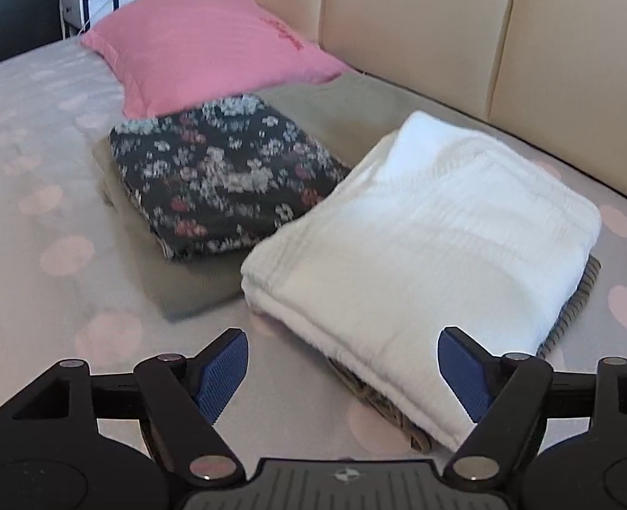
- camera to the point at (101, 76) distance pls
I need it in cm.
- 95.2 centimetres.
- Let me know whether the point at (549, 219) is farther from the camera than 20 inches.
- No.
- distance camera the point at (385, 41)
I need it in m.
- 0.903 metres.
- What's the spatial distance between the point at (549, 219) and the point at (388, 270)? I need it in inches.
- 7.3 inches.
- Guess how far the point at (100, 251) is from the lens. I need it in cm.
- 48.5 centimetres.
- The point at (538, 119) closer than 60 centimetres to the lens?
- No.
